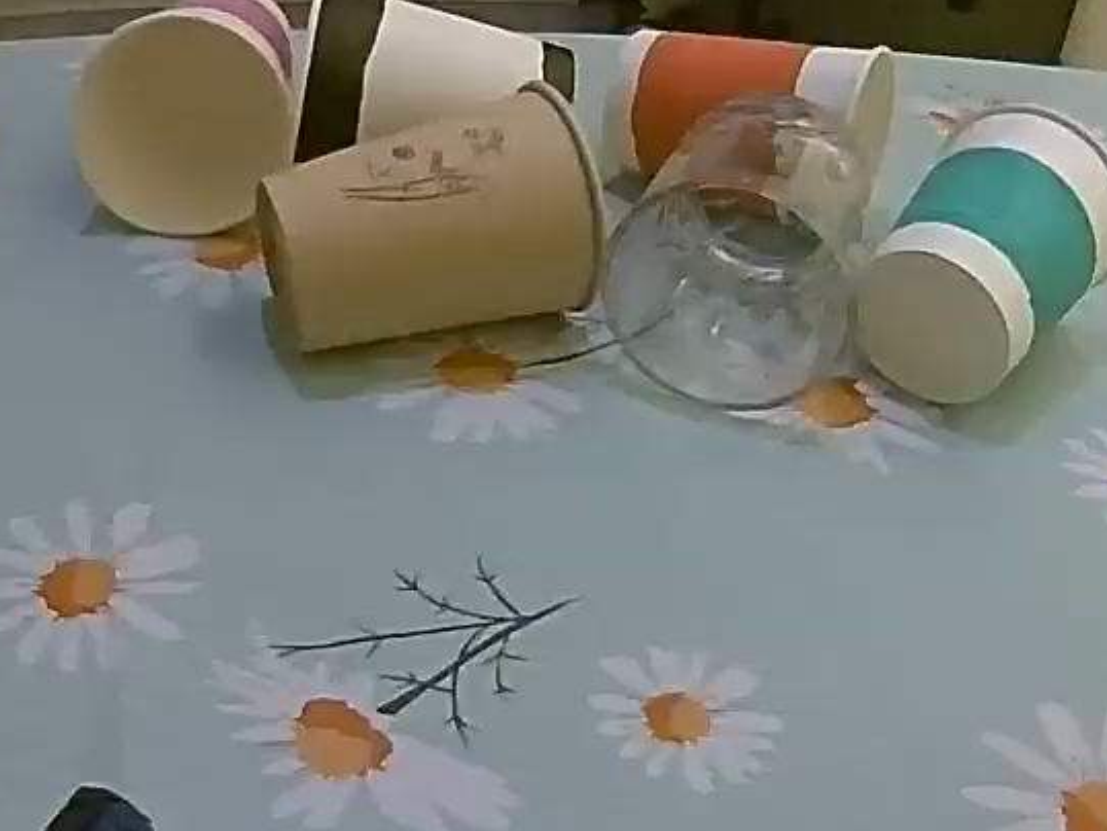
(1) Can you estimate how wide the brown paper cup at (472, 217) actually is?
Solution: approx. 56 mm
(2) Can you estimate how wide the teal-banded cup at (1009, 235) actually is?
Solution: approx. 60 mm
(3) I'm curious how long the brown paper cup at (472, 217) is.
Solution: approx. 92 mm
